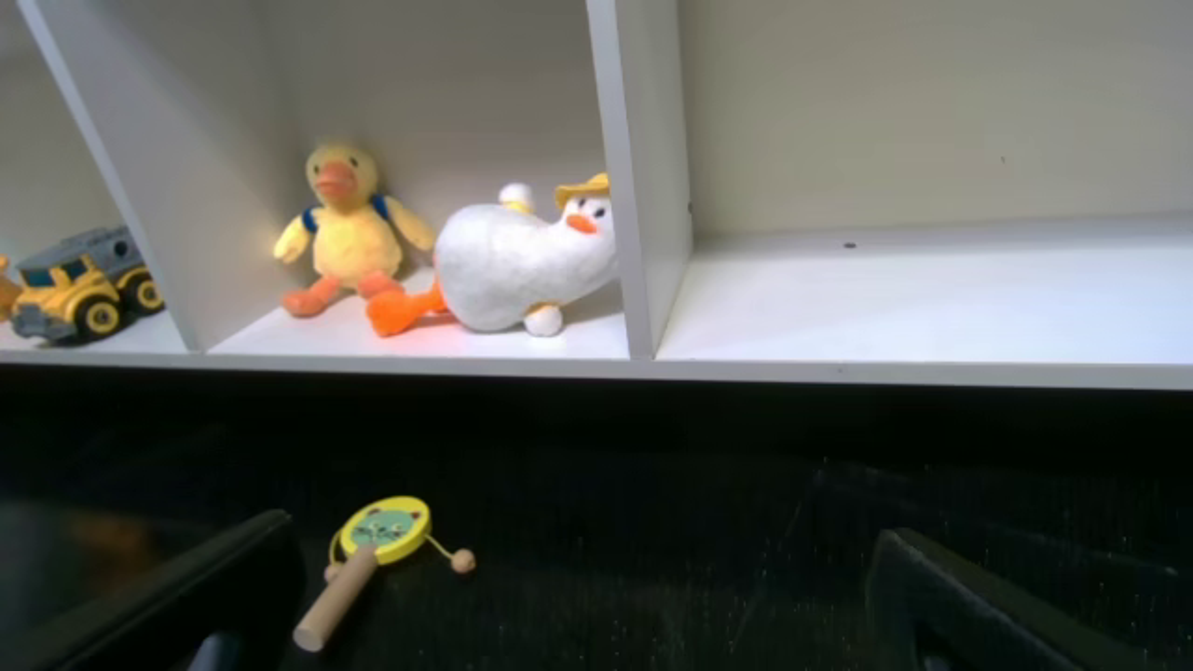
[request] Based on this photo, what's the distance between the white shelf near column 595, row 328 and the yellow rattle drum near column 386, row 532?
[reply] 16.6 cm.
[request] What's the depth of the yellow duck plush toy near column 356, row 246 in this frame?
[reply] 45.8 cm.
